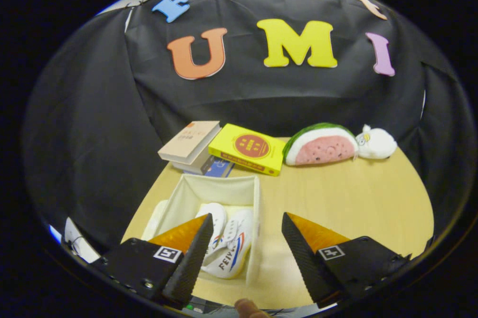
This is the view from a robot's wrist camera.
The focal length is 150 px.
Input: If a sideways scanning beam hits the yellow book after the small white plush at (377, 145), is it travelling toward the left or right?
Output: left
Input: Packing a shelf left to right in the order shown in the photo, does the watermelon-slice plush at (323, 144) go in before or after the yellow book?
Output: after
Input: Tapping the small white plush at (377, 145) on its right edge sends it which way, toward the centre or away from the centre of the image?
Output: toward the centre
